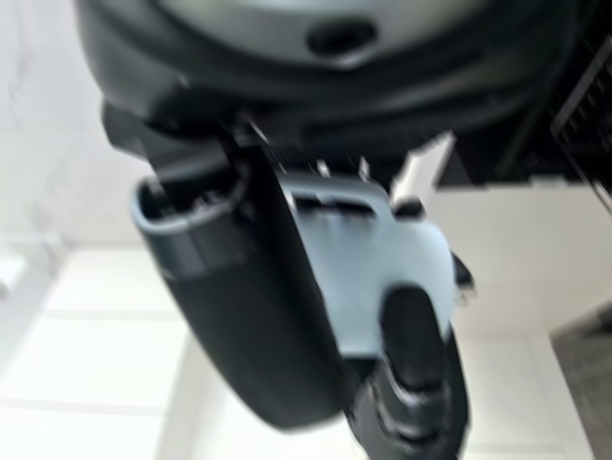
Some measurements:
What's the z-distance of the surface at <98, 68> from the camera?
1.9 inches
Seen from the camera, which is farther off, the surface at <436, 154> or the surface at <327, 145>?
the surface at <436, 154>
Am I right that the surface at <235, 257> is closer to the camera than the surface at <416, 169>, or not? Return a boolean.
true
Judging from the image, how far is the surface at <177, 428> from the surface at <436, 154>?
47.6 inches
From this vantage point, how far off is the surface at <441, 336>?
4.6 inches
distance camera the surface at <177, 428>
41.2 inches
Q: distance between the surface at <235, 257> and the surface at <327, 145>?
1.4 inches
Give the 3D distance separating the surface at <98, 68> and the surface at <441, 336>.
5.2 inches
